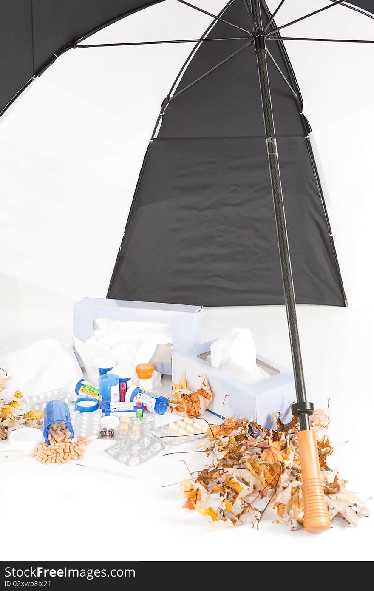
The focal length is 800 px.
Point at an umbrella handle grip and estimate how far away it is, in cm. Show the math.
Position in the image: (313, 484)
Endpoints: (305, 430), (318, 532)
Span in the image = √((318 − 305)² + (532 − 430)²) = 103 px
Actual span ≈ 14.5 cm
Distance = focal length × actual span ÷ span in the image = 800 × 14.5 ÷ 103 = 112.6 cm
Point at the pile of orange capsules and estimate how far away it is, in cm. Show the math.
Position in the image: (60, 446)
Endpoints: (31, 454), (92, 439)
Span in the image = √((92 − 31)² + (454 − 439)²) = 63 px
Actual span ≈ 10.2 cm
Distance = focal length × actual span ÷ span in the image = 800 × 10.2 ÷ 63 = 129.5 cm
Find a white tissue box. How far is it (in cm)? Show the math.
Position in the image: (142, 314)
Endpoints: (72, 313), (200, 327)
Span in the image = √((200 − 72)² + (327 − 313)²) = 129 px
Actual span ≈ 25.8 cm
Distance = focal length × actual span ÷ span in the image = 800 × 25.8 ÷ 129 = 160.0 cm
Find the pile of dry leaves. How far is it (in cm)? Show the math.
Position in the image: (264, 475)
Endpoints: (185, 481), (344, 481)
Span in the image = 344 − 185 = 159 px
Actual span ≈ 24.1 cm
Distance = focal length × actual span ÷ span in the image = 800 × 24.1 ÷ 159 = 121.3 cm
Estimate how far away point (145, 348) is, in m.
1.575
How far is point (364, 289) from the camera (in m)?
1.990
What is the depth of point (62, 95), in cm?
162.6
